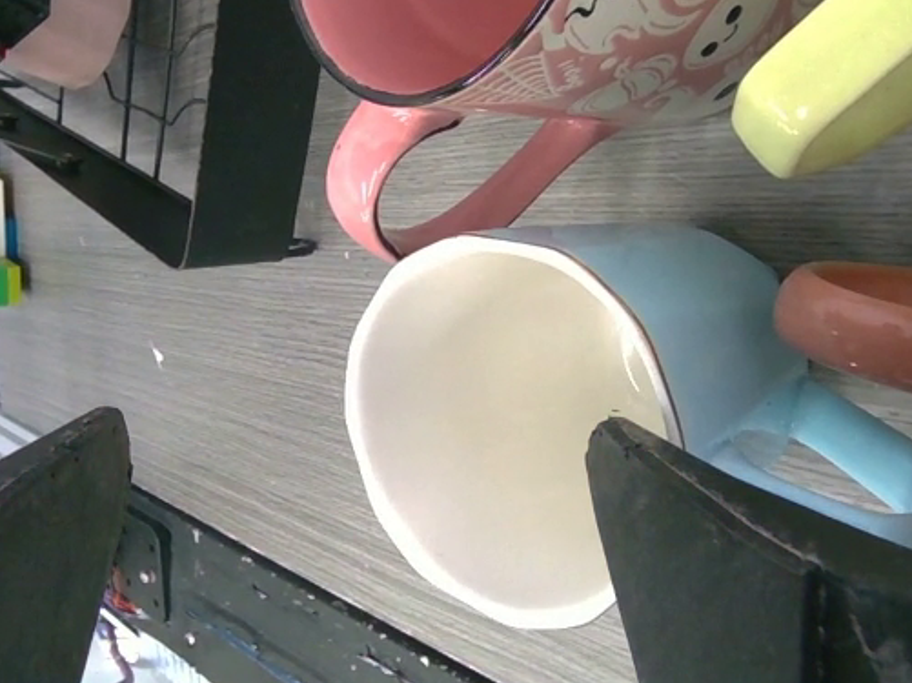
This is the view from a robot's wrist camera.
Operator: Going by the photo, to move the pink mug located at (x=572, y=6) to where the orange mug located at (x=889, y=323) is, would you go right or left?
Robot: Right
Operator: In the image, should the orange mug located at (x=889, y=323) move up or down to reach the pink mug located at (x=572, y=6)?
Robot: Up
